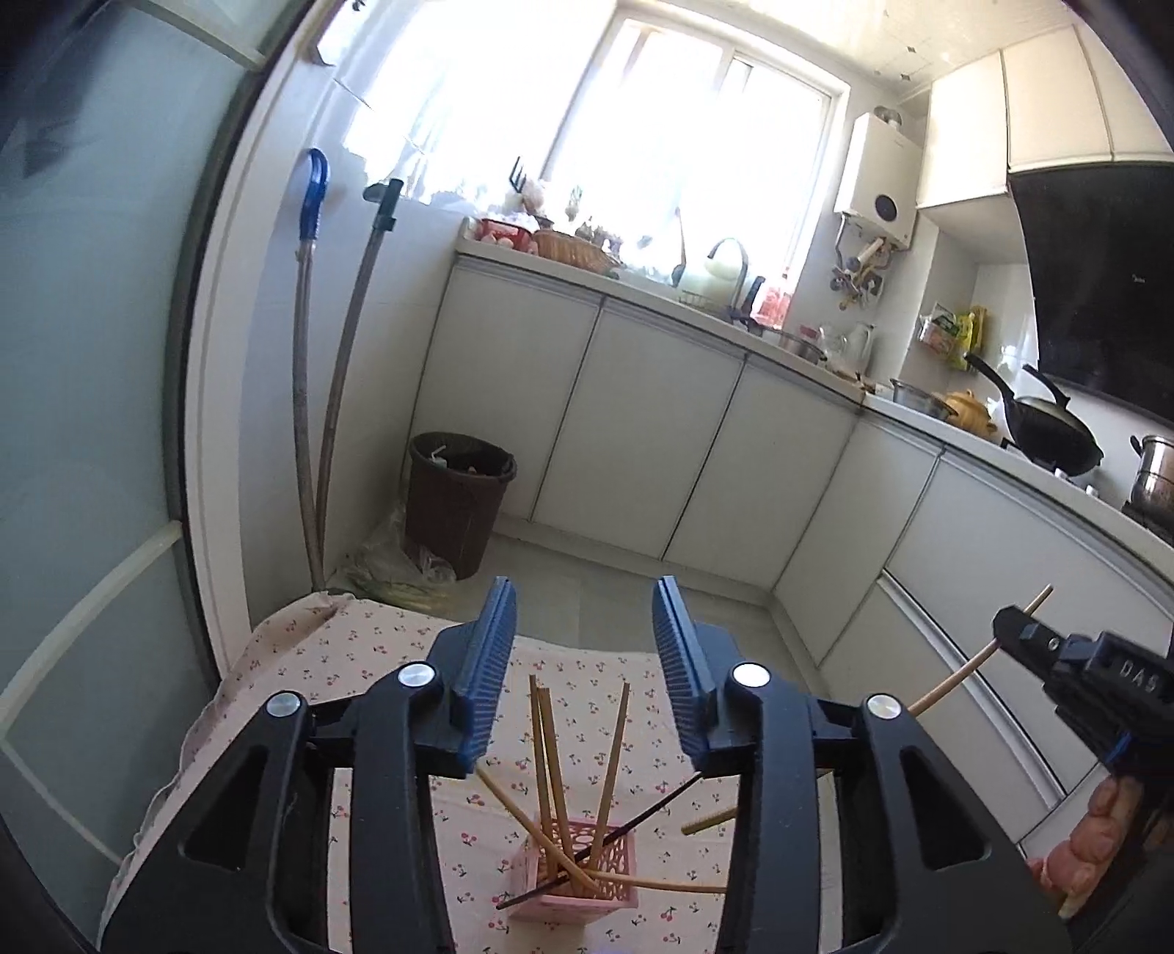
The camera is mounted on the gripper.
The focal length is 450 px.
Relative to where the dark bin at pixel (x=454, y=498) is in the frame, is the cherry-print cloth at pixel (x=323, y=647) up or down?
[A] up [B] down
B
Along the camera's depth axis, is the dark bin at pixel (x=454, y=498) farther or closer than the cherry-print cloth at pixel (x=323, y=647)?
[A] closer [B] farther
B
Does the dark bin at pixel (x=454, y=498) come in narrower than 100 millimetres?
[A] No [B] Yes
A
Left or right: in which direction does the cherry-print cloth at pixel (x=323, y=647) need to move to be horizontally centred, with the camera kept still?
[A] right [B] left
A
